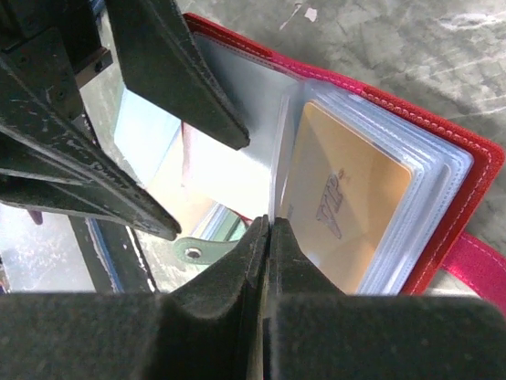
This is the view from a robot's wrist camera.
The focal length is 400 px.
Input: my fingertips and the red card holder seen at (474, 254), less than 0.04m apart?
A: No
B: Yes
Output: A: No
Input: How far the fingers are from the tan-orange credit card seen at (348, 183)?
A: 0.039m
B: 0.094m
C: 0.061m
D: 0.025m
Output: A: 0.039m
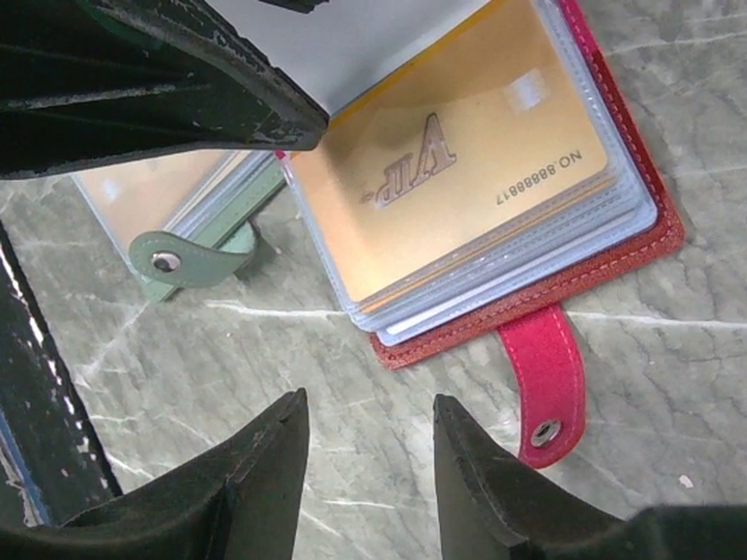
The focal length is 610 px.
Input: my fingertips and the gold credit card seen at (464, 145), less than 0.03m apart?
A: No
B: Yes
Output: A: No
